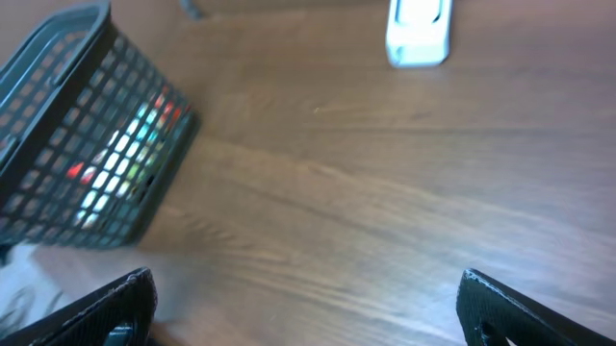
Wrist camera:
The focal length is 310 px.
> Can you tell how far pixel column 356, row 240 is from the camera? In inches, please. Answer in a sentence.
Seen from the camera, pixel column 356, row 240 lies at a depth of 17.5 in.
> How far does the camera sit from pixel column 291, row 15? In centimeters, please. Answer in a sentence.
Seen from the camera, pixel column 291, row 15 lies at a depth of 75.3 cm.
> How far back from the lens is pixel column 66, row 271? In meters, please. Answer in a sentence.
Along the camera's viewing axis, pixel column 66, row 271 is 0.707 m out.
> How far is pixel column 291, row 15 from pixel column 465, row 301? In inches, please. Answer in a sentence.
The Euclidean distance from pixel column 291, row 15 to pixel column 465, row 301 measures 30.9 in.
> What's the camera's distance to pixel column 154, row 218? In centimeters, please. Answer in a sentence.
The depth of pixel column 154, row 218 is 65.2 cm.
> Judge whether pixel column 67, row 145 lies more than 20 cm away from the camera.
Yes.
